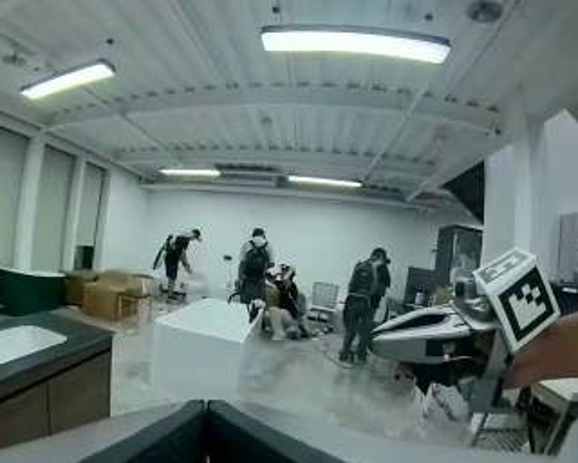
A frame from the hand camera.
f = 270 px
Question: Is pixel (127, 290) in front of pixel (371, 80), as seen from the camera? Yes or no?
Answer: No.

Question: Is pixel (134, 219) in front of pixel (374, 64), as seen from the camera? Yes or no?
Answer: No.

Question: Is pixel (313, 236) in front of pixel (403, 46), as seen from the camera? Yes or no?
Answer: No.

